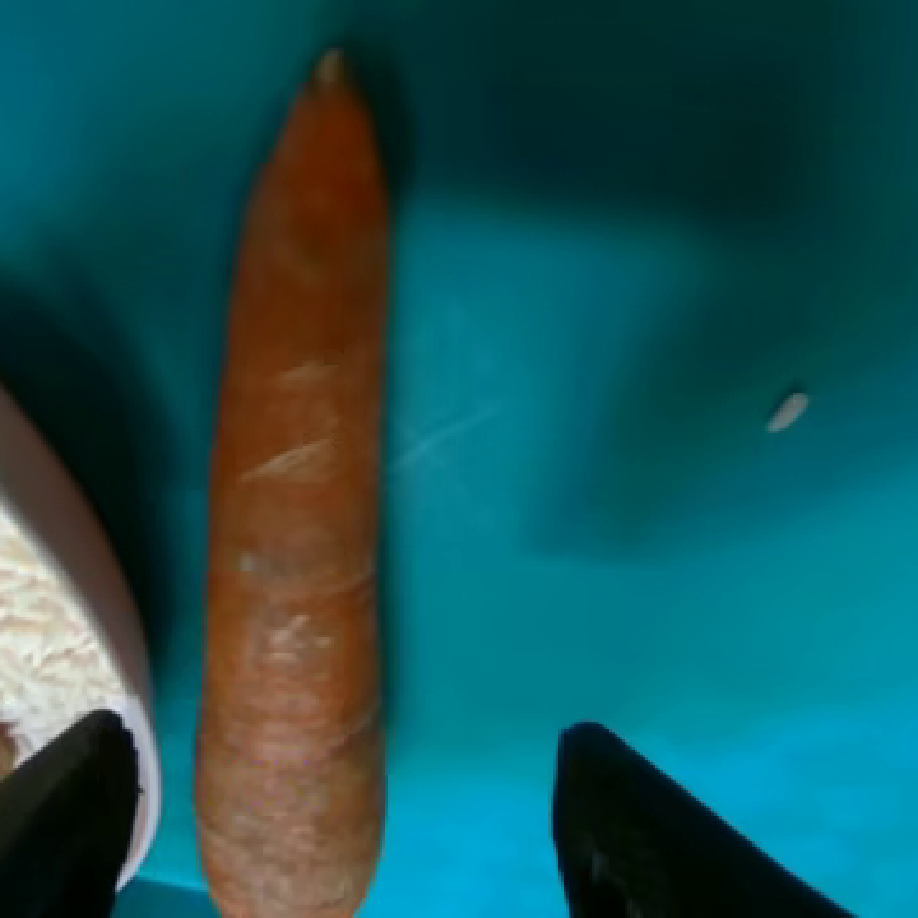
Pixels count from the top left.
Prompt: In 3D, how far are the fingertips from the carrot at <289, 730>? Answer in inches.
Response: 0.3 in

